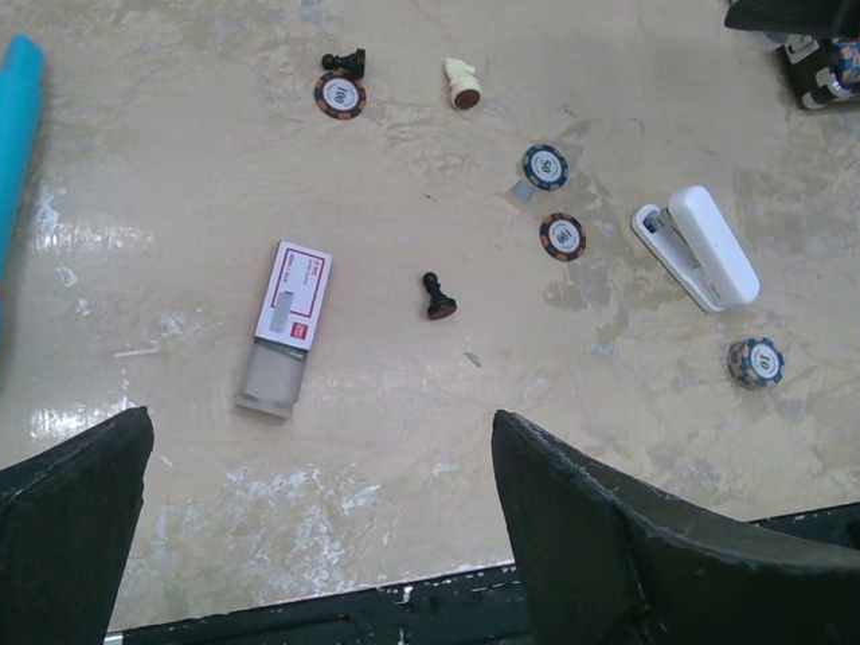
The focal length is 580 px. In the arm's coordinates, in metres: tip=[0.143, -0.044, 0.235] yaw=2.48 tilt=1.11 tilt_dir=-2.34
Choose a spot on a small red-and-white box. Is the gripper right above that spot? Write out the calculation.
Small red-and-white box: pixel (289, 323)
Going straight down, the gripper lands at: (260, 454)
Error right in the picture ≈ 0.013 m
Error up in the picture ≈ 0.082 m
Picture right, in the arm's axes = (cos(yaw), sin(yaw)) = (cos(2.48), sin(2.48)) = (-0.789, 0.614)
Picture up, in the arm's axes = (-sin(yaw), cos(yaw)) = (-0.614, -0.789)
Move = error right × picture right + error up × picture up = 0.013 × (-0.789, 0.614) + 0.082 × (-0.614, -0.789) = (-0.061, -0.057) m
Target = tip + move = (0.143, -0.044) + (-0.061, -0.057) = (0.082, -0.101) m
Distance to move = √((-0.061)² + (-0.057)²) = 0.083 m
Lined up (within 0.02 m)? 0.083 ≥ 0.02, so no
